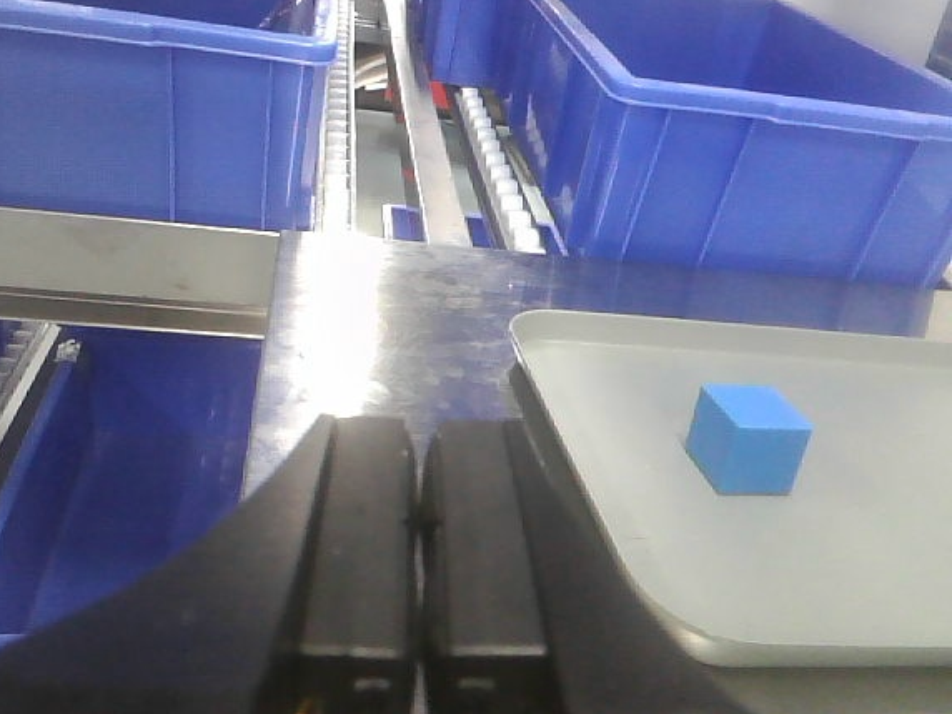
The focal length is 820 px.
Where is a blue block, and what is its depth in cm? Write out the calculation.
Pixel: (746, 441)
Edges: (748, 385), (748, 493)
Size in pixels = 493 − 385 = 108 px
Real size ≈ 4.8 cm
Depth = focal length × real size / size in pixels = 820 × 4.8 / 108 = 36.4 cm
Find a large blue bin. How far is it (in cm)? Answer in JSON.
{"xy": [125, 473], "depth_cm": 132.8}
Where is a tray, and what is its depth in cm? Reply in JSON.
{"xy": [831, 573], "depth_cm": 32.6}
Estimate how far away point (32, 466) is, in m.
1.091
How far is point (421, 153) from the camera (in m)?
0.768
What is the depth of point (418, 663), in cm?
7.3
